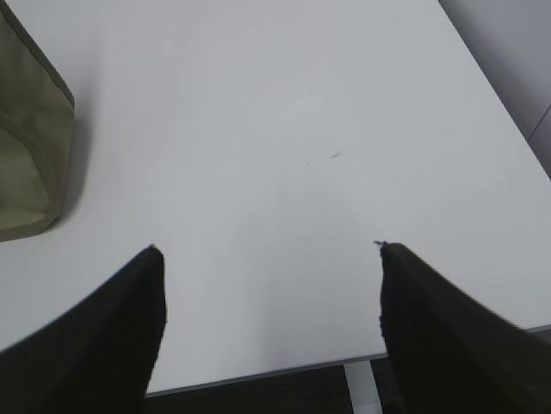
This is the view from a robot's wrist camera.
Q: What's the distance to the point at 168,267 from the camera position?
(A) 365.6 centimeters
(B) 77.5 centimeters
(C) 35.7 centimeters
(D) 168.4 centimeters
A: C
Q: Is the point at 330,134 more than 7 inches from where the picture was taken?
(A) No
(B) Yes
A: B
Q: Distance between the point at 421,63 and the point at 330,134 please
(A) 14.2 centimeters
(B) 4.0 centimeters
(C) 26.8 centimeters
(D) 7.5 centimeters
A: A
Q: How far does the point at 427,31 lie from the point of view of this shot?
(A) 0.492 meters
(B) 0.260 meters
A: A
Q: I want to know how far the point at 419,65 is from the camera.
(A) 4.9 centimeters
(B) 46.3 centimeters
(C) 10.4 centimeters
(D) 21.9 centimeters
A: B
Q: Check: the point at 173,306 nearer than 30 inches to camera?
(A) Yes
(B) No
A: A
